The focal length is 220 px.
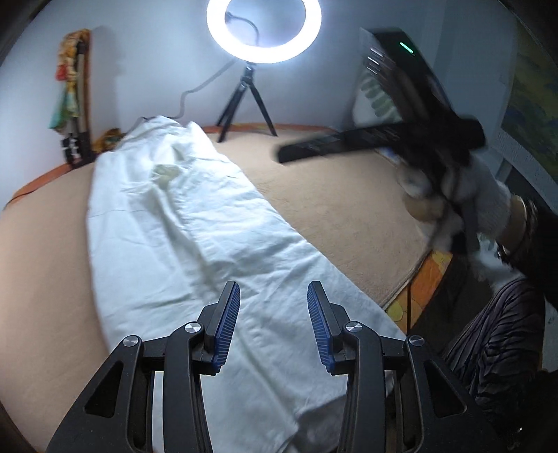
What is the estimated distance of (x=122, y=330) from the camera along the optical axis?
11.9cm

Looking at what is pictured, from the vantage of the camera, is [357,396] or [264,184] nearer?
[357,396]

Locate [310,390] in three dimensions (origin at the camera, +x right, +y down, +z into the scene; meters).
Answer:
(0.027, 0.121, 0.129)

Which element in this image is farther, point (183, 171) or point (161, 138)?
point (161, 138)

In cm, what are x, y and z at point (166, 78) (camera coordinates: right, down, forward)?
(-25.9, -36.6, 36.8)

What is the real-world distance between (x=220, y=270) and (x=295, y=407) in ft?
0.455

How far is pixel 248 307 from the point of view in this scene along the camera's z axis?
17.6cm

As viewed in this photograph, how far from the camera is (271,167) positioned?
38.6 centimetres

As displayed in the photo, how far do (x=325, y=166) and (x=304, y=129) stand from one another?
0.286m

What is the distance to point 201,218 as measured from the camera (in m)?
0.243

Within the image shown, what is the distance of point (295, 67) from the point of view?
1.735 ft

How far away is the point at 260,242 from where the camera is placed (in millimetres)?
233

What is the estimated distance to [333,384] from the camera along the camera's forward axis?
5.27 inches

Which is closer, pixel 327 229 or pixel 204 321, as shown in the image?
pixel 204 321

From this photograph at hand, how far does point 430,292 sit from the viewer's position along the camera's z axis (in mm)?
230

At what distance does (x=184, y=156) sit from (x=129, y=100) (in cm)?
25.3

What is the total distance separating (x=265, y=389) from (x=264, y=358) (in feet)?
0.083
